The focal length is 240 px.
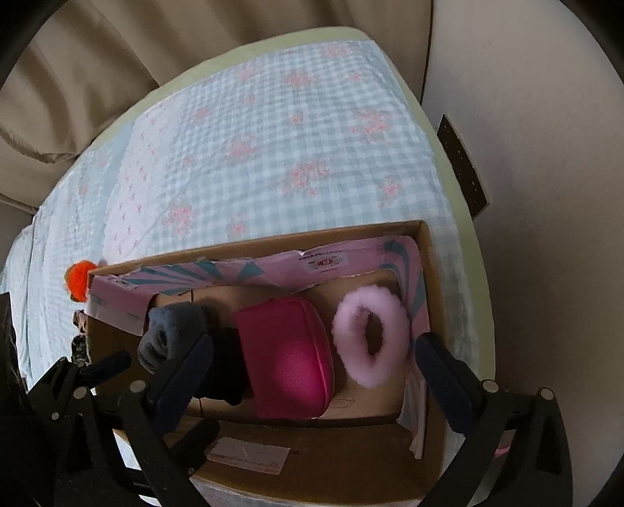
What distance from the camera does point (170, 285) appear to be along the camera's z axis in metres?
0.208

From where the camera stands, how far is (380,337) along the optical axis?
185 mm

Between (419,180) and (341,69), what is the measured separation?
23.0 cm

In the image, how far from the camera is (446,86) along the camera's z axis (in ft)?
1.231

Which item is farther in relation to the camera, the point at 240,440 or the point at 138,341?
the point at 138,341

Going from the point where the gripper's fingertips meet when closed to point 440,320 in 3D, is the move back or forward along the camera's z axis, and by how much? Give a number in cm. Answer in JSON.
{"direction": "back", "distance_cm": 2.4}

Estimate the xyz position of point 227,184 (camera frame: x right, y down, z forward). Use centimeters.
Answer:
(-10.1, -9.5, 26.1)

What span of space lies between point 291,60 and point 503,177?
1.385 feet

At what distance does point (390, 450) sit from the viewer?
0.131m

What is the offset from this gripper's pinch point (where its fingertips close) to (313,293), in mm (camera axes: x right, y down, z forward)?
(-1, -12, 77)

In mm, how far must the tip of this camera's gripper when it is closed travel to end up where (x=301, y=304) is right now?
50

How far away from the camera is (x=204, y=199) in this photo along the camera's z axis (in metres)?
0.265

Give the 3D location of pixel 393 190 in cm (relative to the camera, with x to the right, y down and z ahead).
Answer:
(7.9, -7.3, 21.7)

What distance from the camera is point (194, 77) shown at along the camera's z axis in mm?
375

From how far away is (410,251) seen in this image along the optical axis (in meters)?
0.137

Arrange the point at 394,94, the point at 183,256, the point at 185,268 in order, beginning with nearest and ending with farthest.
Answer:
the point at 183,256
the point at 185,268
the point at 394,94

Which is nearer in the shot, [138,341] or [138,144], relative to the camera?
[138,341]

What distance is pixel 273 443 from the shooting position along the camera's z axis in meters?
0.158

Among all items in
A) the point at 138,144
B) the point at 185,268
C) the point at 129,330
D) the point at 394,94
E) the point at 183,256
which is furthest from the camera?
the point at 138,144

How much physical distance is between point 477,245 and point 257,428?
0.933 feet

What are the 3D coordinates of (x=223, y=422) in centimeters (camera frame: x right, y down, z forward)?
(-9.0, 16.0, 19.2)

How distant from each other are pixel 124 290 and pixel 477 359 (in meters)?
0.378

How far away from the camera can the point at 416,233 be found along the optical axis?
0.124 meters

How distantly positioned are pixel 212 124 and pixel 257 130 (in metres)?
0.093

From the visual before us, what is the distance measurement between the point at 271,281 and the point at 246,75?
377 mm

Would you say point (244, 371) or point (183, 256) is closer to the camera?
point (183, 256)

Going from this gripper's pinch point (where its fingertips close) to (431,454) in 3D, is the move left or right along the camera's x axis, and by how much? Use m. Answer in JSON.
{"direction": "right", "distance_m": 0.070}
